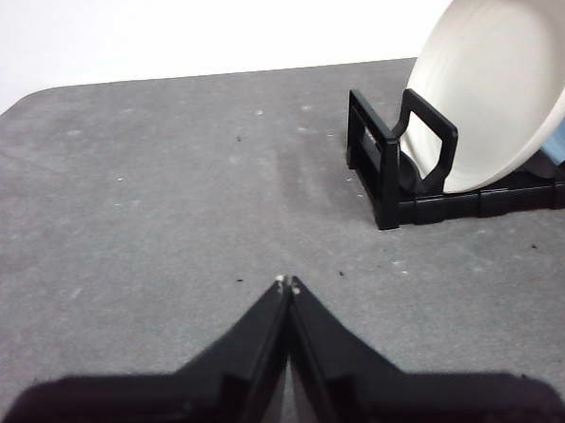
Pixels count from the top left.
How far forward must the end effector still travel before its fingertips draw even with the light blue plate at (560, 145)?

28 centimetres

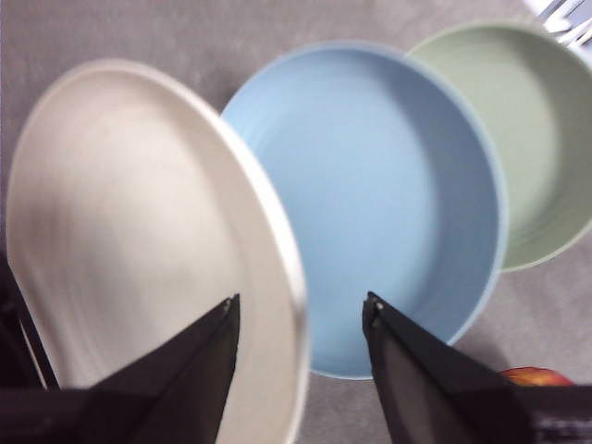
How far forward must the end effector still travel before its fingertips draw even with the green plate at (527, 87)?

22 centimetres

